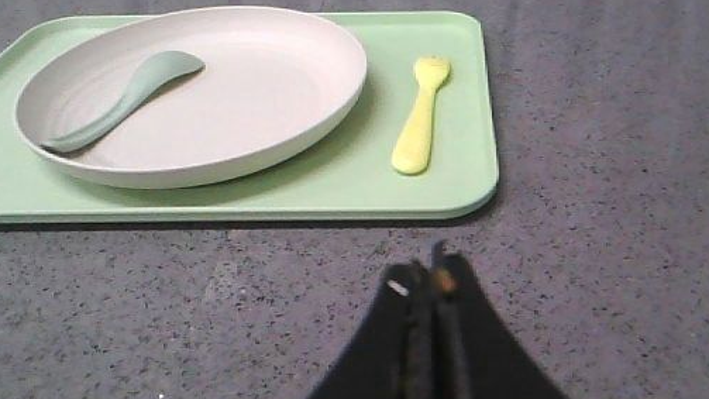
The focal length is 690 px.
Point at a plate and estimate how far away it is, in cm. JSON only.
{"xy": [281, 81], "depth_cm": 51.3}
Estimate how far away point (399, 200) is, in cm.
39.2
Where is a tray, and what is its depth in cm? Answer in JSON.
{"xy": [343, 176], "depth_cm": 41.5}
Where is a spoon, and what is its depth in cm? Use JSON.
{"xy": [164, 66], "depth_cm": 50.5}
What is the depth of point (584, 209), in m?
0.385
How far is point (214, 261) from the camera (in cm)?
36.0
